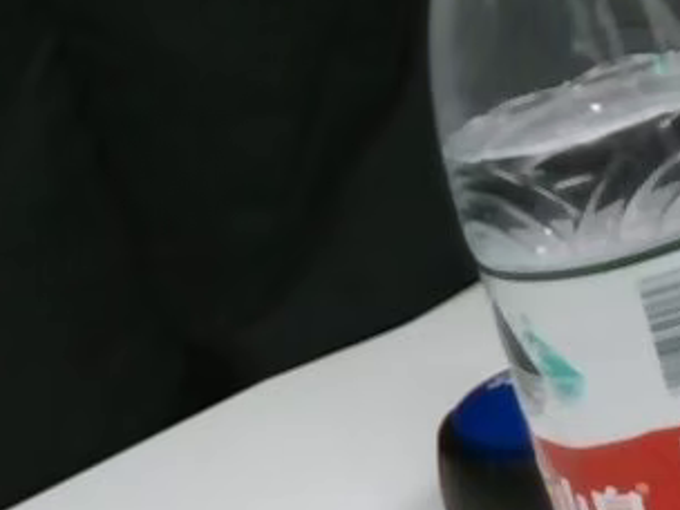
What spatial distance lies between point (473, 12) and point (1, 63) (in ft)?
1.181

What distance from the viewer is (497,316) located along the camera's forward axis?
0.290 meters

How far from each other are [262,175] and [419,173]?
0.081 meters

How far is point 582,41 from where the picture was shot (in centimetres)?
25.7

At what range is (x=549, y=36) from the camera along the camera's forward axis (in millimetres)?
258

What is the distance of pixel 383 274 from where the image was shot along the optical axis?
667 mm

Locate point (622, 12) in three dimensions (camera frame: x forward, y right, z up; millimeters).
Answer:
(256, 52, 44)

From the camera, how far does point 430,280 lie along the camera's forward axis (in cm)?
67.6

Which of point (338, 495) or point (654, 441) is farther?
point (338, 495)

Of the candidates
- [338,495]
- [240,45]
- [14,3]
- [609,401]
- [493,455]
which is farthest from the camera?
[240,45]

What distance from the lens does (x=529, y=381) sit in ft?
0.942

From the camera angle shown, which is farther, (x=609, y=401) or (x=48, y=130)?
(x=48, y=130)

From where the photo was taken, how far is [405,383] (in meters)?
0.593

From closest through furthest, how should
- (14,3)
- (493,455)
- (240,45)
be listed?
(493,455), (14,3), (240,45)

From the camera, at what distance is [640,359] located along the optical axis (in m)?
0.267

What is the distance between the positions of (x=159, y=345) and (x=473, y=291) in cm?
16.1

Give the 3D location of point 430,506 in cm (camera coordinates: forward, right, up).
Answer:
(47.1, 3.2, -8.9)

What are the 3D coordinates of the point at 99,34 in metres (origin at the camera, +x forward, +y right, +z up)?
(0.604, -0.107, 0.098)

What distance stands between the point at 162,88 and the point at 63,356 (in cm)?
13.1

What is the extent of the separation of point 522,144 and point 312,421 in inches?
13.47

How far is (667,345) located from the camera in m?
0.266

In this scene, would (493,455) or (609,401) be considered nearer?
(609,401)

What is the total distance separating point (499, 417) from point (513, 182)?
0.186 metres
